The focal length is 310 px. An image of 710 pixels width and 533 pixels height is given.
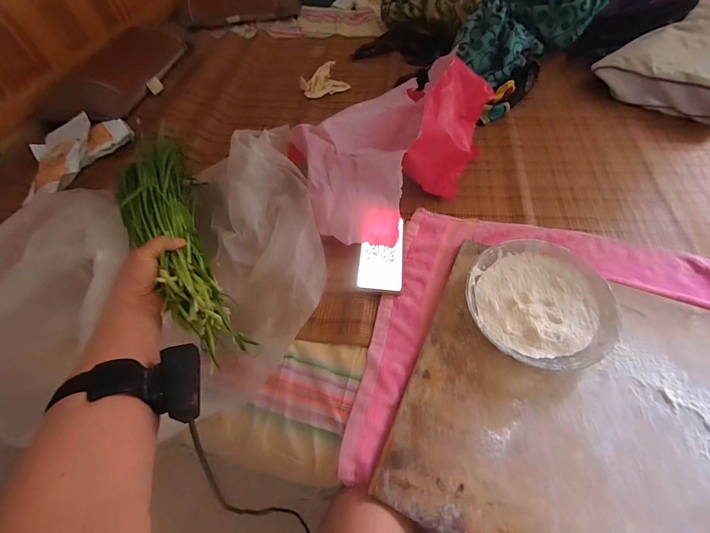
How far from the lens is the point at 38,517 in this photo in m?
0.181

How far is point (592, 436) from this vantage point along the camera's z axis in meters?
0.354

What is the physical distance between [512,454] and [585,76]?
32.96 inches

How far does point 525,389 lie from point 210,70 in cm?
106.4

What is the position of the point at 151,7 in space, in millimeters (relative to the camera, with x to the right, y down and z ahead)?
(-616, -786, 950)

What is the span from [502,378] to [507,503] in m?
0.130

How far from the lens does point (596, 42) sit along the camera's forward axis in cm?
78.3

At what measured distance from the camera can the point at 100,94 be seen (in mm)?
694

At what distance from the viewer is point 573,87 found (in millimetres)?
711

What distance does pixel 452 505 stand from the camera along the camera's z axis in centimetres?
33.6

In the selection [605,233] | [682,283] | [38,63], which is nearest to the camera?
[682,283]

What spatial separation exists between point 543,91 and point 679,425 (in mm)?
683

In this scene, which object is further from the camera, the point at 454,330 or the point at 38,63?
the point at 38,63

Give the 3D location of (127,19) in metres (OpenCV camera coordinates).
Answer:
(-0.651, -0.706, 0.896)

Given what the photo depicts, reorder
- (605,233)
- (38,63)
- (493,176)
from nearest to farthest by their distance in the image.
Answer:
(605,233) < (493,176) < (38,63)

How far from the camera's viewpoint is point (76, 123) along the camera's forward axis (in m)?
0.673

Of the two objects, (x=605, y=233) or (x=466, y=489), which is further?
(x=605, y=233)

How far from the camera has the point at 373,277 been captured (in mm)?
502

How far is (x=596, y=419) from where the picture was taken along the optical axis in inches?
14.25

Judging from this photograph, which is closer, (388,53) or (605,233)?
(605,233)

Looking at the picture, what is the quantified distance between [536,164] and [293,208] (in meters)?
0.475

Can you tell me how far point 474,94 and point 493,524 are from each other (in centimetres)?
65.6

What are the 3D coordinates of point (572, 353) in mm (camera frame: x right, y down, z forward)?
(267, 107, 384)
